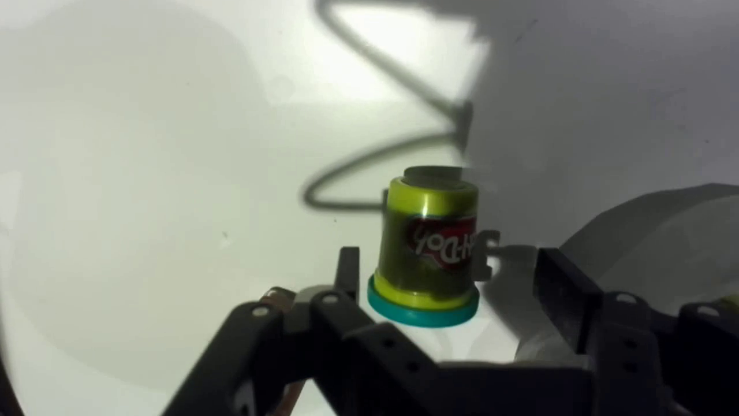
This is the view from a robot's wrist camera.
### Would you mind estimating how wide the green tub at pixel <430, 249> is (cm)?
3.8 cm

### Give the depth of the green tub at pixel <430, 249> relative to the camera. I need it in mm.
167 mm

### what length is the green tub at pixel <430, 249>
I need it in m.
0.074 m

